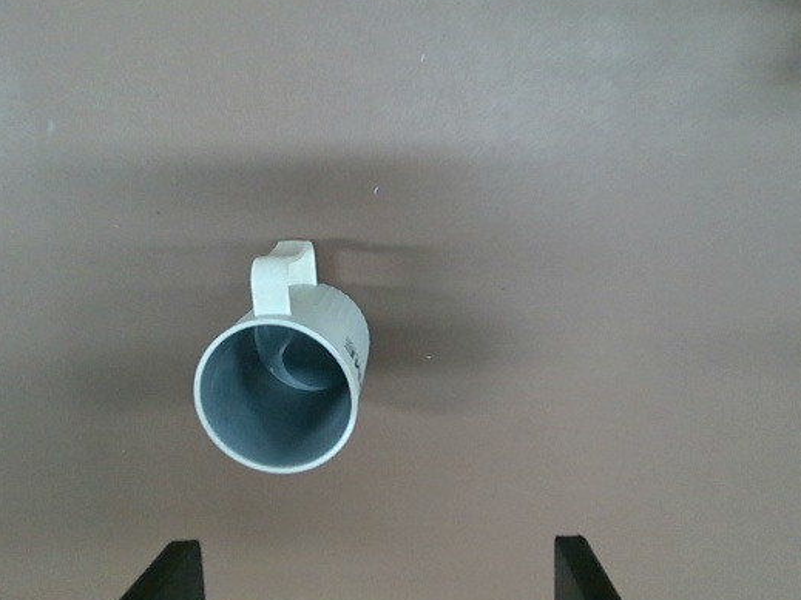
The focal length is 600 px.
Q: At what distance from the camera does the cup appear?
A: 39.8cm
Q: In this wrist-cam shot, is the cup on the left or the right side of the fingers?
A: left
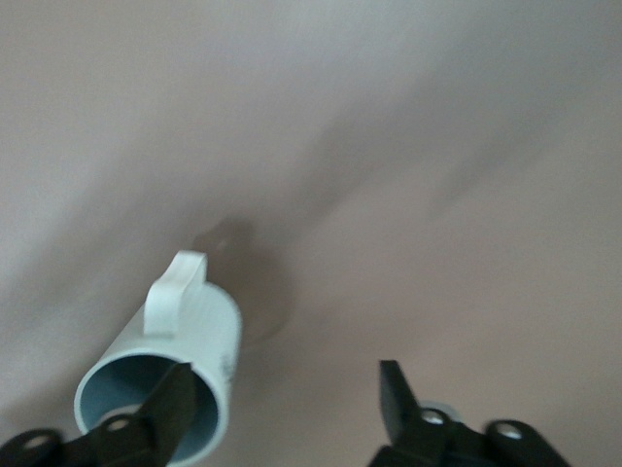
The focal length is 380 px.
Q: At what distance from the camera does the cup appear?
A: 20.3cm
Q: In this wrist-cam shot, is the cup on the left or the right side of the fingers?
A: left
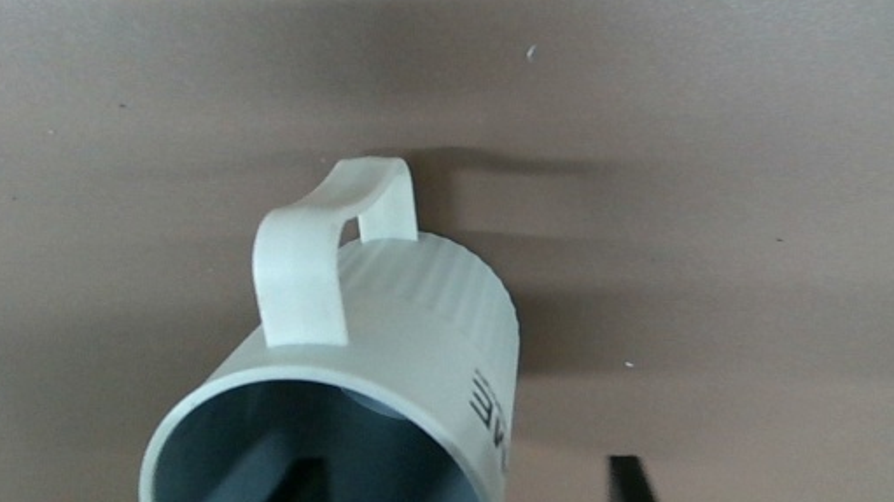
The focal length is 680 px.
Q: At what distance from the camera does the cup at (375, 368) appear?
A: 14.9cm
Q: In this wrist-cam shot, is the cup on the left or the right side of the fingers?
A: left
